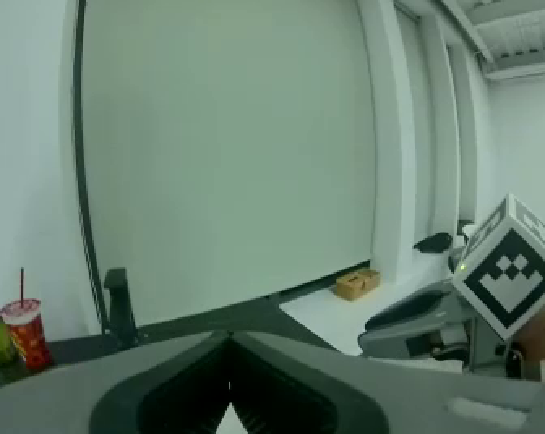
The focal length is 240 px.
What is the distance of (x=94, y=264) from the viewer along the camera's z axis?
0.696m

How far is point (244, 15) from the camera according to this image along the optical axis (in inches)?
33.82

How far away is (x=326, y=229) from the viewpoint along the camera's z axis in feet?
4.129

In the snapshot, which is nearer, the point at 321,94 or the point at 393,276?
the point at 321,94

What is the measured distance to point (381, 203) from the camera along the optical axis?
1.418 m

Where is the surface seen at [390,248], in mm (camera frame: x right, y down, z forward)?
(693, 183, 1413)

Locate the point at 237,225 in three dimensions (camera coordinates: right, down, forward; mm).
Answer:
(-140, 36, 983)

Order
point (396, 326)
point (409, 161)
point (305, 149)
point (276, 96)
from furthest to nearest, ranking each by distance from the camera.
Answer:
point (409, 161) > point (305, 149) > point (276, 96) > point (396, 326)

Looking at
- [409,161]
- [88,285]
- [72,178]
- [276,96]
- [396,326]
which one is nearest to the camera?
[396,326]

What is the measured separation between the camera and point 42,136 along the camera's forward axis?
0.414 meters

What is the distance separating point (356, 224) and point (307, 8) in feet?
3.830

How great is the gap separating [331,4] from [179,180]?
129.2 centimetres

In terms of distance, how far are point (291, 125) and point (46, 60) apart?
3.047 ft

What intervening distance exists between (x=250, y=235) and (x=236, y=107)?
0.527 metres

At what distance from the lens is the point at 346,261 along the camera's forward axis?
1385 millimetres

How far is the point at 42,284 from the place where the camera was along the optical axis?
0.444 meters

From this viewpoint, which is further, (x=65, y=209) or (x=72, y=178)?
(x=72, y=178)

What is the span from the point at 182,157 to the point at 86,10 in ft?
2.181

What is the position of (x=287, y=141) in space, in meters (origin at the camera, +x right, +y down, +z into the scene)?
(0.073, -0.330, 1.058)

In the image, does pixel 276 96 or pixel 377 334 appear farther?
pixel 276 96

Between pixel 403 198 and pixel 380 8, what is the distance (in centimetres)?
110.7

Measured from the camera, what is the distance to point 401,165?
130.3cm

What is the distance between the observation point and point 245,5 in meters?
0.856
